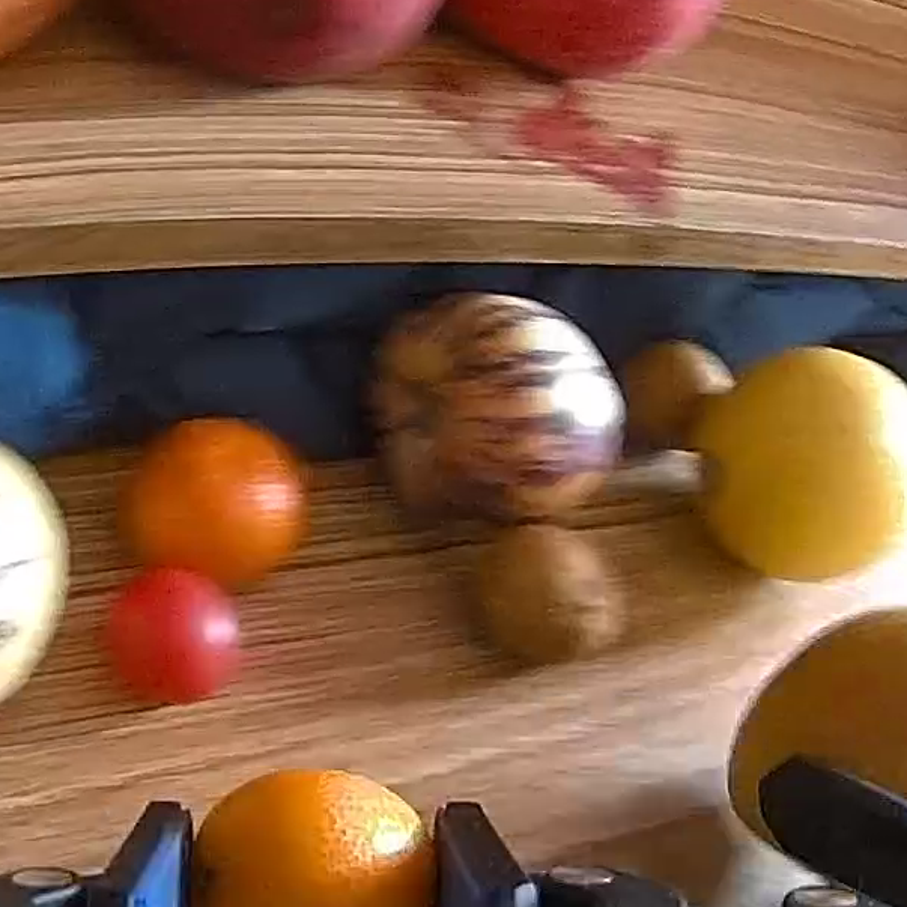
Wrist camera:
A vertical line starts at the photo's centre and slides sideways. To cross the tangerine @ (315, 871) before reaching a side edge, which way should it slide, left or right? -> left
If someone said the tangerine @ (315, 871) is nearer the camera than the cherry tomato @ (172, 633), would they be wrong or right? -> right
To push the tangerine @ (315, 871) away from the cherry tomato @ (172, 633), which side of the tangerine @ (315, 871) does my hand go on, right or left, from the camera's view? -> left
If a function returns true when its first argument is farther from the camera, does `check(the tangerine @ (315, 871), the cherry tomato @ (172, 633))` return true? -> no
